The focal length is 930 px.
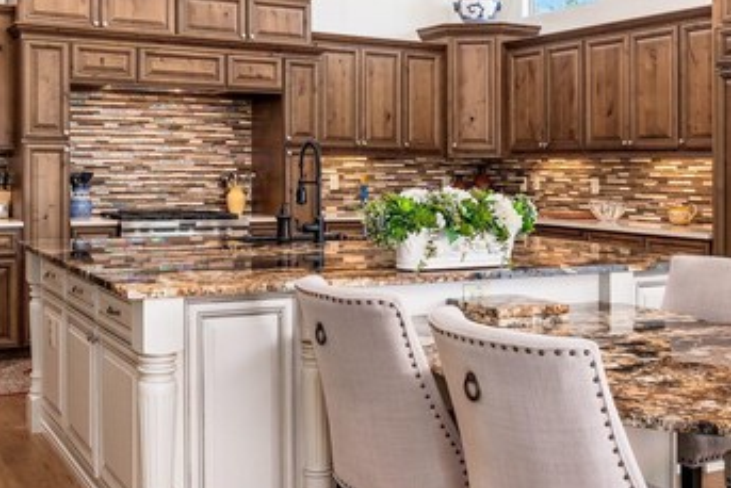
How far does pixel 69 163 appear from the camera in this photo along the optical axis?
628 centimetres

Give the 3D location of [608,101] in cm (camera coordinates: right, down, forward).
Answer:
(179, -106, 687)

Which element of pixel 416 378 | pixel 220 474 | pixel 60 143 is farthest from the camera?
pixel 60 143

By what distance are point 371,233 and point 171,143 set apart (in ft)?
13.1

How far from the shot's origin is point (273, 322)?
3.11m

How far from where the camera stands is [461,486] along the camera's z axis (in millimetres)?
2573

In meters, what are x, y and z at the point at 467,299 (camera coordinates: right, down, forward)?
(0.36, 0.19, 3.30)

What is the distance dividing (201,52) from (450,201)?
3.76 meters

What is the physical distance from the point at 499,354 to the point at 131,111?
217 inches

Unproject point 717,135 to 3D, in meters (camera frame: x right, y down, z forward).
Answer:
(2.12, -0.66, 5.66)

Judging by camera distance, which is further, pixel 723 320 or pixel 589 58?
pixel 589 58

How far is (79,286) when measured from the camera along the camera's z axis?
11.8 feet

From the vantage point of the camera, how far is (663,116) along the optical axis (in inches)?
253

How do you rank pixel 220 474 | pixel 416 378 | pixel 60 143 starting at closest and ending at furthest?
pixel 416 378
pixel 220 474
pixel 60 143

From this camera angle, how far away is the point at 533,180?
8.13 metres

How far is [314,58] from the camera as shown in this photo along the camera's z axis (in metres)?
7.03

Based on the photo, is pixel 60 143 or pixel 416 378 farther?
pixel 60 143

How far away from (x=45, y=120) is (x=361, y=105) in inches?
102

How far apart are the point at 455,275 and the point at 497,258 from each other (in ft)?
0.88

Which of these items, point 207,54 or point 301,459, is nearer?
point 301,459

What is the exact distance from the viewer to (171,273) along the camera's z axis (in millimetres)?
3118

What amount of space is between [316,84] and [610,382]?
527 centimetres

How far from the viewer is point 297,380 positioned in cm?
315
